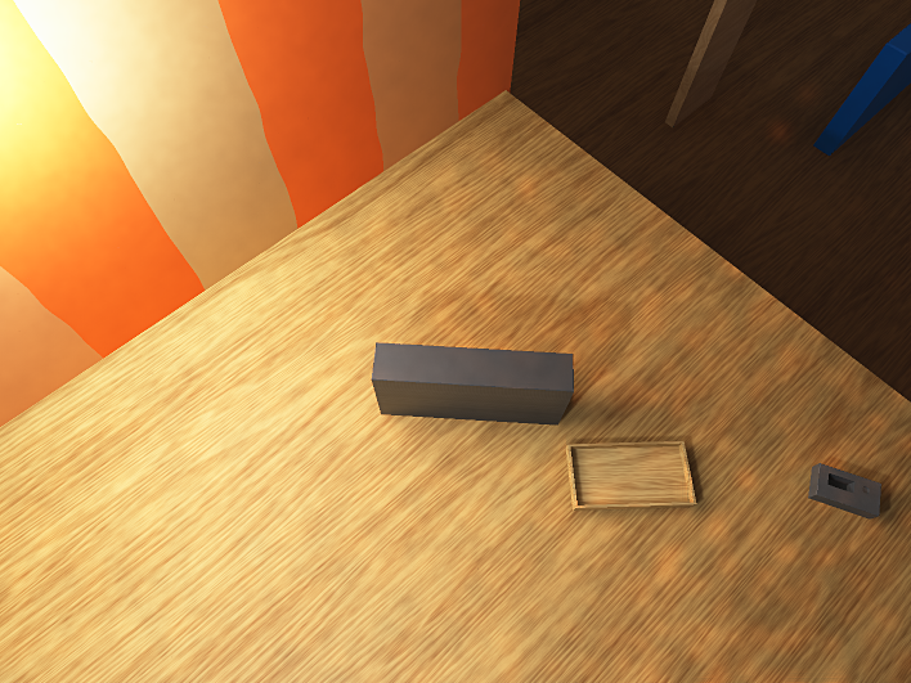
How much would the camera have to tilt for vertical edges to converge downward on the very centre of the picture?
26°.
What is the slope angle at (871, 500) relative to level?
0°.
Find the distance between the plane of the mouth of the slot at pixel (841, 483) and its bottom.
0.018 m.
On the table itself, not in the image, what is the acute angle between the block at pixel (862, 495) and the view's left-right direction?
20°.
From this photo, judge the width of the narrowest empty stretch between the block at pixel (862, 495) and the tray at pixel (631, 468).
0.152 m.
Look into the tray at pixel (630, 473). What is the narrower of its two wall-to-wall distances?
0.077 m.
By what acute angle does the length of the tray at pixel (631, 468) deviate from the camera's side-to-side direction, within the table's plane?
2°.
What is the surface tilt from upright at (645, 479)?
90°.
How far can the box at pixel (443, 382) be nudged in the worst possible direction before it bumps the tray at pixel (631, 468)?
0.032 m.
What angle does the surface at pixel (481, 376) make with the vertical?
90°.
